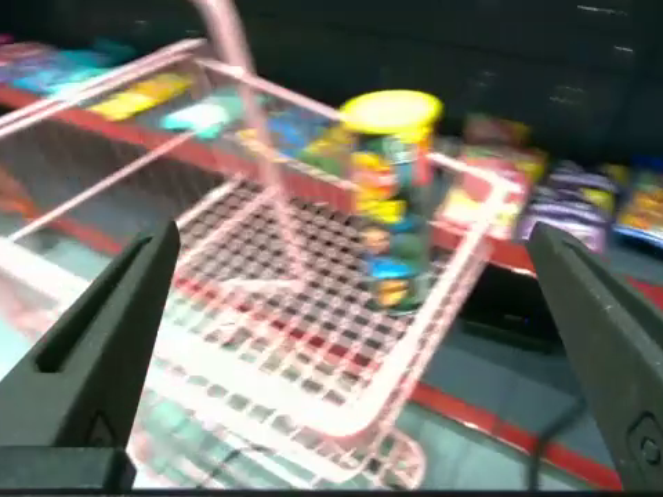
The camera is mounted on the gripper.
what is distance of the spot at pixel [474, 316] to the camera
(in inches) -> 40 inches
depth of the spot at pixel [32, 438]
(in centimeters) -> 6 centimeters
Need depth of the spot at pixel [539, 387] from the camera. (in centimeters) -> 94 centimeters
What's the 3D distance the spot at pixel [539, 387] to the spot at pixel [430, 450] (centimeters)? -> 27 centimeters
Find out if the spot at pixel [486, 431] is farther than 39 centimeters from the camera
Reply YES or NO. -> YES
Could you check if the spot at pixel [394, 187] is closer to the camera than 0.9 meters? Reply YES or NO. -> YES
